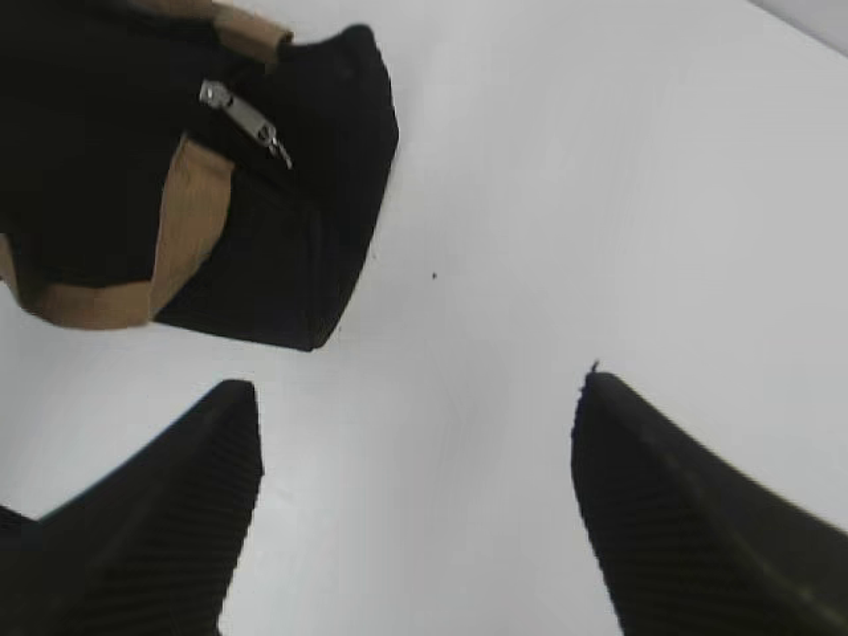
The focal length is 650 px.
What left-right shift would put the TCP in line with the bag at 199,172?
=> 8.3 cm to the left
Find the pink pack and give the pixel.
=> not in view
